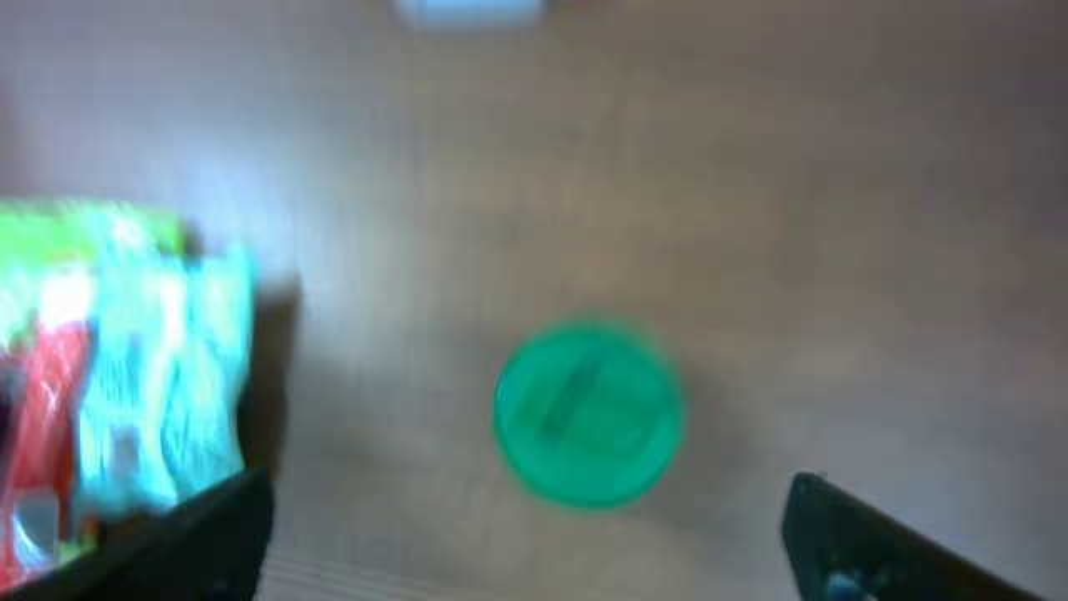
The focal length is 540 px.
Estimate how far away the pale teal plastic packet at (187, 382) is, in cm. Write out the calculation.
True size ≈ 7.0 cm
Edge pixels: (89, 377), (241, 386)
Apparent size = √((241 − 89)² + (386 − 377)²) = 152 px
Distance from the camera = focal length × true size ÷ apparent size = 540 × 7.0 ÷ 152 = 24.9 cm
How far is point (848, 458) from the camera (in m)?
0.253
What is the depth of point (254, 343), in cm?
28.5
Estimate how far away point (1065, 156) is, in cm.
27.5
